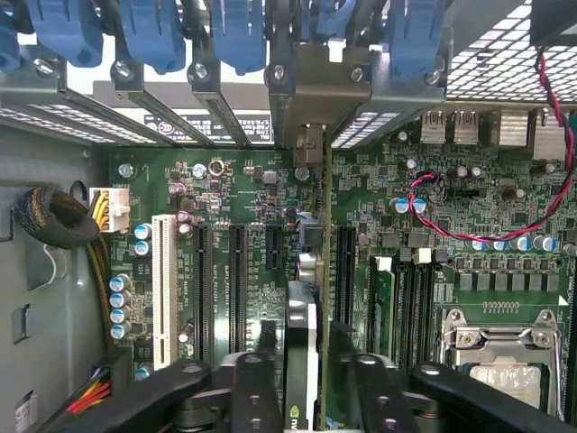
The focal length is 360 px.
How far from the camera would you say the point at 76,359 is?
184mm

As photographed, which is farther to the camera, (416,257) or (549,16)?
(416,257)

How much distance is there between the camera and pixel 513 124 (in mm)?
176

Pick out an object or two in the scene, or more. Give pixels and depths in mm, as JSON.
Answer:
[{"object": "green motherboard", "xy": [243, 189], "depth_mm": 204}, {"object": "processor socket", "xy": [500, 352], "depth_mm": 208}, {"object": "gpu", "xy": [302, 316], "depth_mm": 137}]

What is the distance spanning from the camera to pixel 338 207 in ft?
0.675

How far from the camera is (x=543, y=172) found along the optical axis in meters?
0.198

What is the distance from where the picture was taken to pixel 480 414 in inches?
3.19

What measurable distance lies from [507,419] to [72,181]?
0.654 feet

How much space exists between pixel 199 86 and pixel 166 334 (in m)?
0.148

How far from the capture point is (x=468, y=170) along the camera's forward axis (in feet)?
0.639

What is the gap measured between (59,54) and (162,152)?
4.69 inches

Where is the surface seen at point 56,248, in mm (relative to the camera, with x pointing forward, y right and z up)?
(161, -106, -13)

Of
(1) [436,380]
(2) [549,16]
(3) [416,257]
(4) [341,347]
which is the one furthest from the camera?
(3) [416,257]

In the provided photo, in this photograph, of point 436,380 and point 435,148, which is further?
point 435,148

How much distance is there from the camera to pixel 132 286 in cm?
20.5

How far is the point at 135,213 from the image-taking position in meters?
0.203

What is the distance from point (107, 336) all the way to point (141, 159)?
4.10 inches

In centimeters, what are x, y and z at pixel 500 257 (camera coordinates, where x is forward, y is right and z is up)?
(20.8, 12.6, -2.2)
